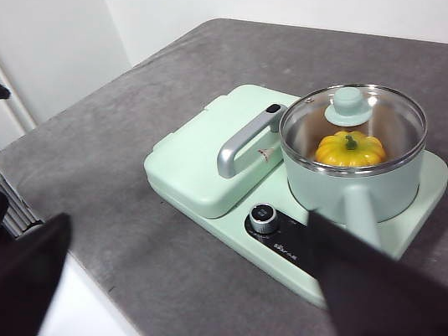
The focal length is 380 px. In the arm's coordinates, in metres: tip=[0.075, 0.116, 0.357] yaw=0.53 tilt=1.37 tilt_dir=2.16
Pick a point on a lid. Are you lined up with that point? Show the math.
Lid: at (352, 114)
Spot straight below the gripper: below the image
Offset right in the image ≈ 0.142 m
Offset up in the image ≈ 0.281 m
Image right, in the arm's axes = (cos(yaw), sin(yaw)) = (cos(0.53), sin(0.53)) = (0.863, 0.506)
Image up, in the arm's axes = (-sin(yaw), cos(yaw)) = (-0.506, 0.863)
Move = offset right × image right + offset up × image up = 0.142 × (0.863, 0.506) + 0.281 × (-0.506, 0.863) = (-0.020, 0.314) m
Target = tip + move = (0.075, 0.116) + (-0.020, 0.314) = (0.055, 0.430) m
Distance to move = √((-0.020)² + 0.314²) = 0.315 m
Lined up (within 0.02 m)? 0.315 ≥ 0.02, so no
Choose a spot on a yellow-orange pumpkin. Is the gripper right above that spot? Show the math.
Yellow-orange pumpkin: at (351, 150)
Spot straight below the gripper: below the image
Offset right in the image ≈ 0.140 m
Offset up in the image ≈ 0.286 m
Image right, in the arm's axes = (cos(yaw), sin(yaw)) = (cos(0.53), sin(0.53)) = (0.863, 0.506)
Image up, in the arm's axes = (-sin(yaw), cos(yaw)) = (-0.506, 0.863)
Move = offset right × image right + offset up × image up = 0.140 × (0.863, 0.506) + 0.286 × (-0.506, 0.863) = (-0.024, 0.318) m
Target = tip + move = (0.075, 0.116) + (-0.024, 0.318) = (0.051, 0.434) m
Distance to move = √((-0.024)² + 0.318²) = 0.319 m
Lined up (within 0.02 m)? 0.319 ≥ 0.02, so no
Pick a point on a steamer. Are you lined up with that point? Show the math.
Steamer: at (356, 178)
Spot straight below the gripper: below the image
Offset right in the image ≈ 0.122 m
Offset up in the image ≈ 0.220 m
Image right, in the arm's axes = (cos(yaw), sin(yaw)) = (cos(0.53), sin(0.53)) = (0.863, 0.506)
Image up, in the arm's axes = (-sin(yaw), cos(yaw)) = (-0.506, 0.863)
Move = offset right × image right + offset up × image up = 0.122 × (0.863, 0.506) + 0.220 × (-0.506, 0.863) = (-0.006, 0.252) m
Target = tip + move = (0.075, 0.116) + (-0.006, 0.252) = (0.069, 0.368) m
Distance to move = √((-0.006)² + 0.252²) = 0.252 m
Lined up (within 0.02 m)? 0.252 ≥ 0.02, so no
